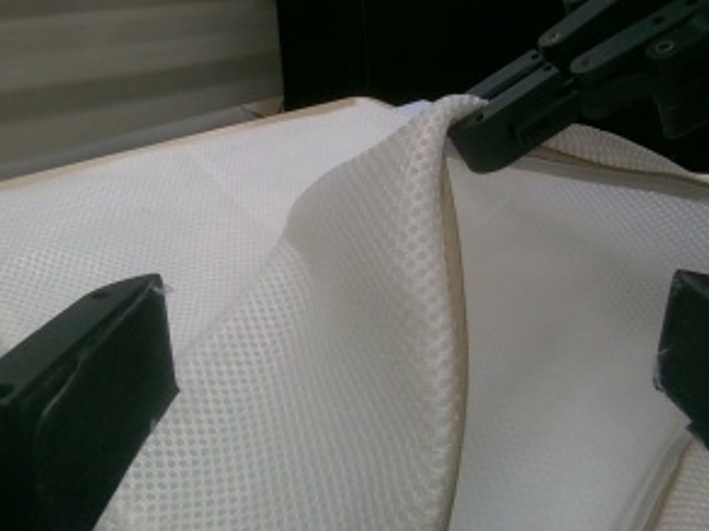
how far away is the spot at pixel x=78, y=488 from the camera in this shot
0.2 ft.
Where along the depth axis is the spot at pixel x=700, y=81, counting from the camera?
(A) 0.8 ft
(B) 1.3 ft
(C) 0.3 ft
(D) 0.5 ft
(D)
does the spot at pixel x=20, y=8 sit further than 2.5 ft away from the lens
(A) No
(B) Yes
(B)
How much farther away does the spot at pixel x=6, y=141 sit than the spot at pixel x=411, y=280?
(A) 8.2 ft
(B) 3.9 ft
(B)
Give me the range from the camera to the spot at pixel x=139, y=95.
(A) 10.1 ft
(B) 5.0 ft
(B)
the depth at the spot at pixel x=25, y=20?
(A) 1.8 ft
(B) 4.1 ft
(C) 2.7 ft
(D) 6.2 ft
(B)
